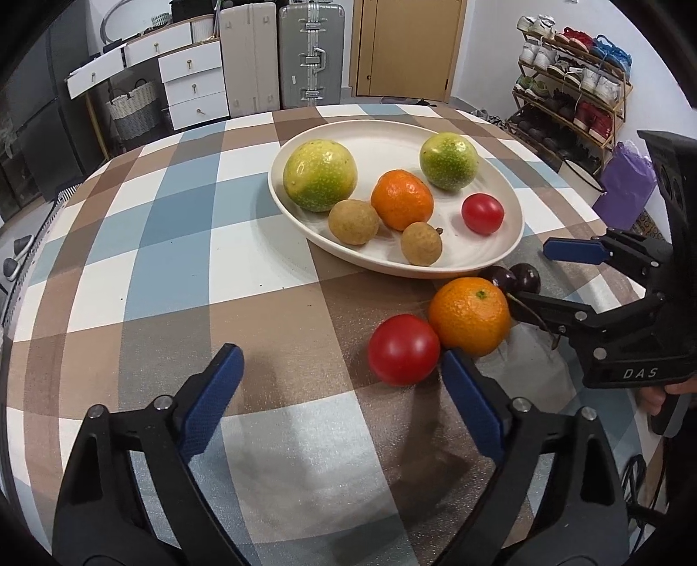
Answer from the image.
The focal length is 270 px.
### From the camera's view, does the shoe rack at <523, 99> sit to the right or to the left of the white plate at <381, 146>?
right

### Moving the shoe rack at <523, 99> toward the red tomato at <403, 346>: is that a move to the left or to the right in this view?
left

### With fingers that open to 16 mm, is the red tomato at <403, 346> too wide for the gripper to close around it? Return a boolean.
true

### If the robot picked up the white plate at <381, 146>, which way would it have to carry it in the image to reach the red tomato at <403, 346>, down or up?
down

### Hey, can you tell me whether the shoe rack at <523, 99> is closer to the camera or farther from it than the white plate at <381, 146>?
farther

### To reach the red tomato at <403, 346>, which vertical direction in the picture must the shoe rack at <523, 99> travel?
down

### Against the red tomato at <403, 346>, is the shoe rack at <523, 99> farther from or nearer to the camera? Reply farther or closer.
farther

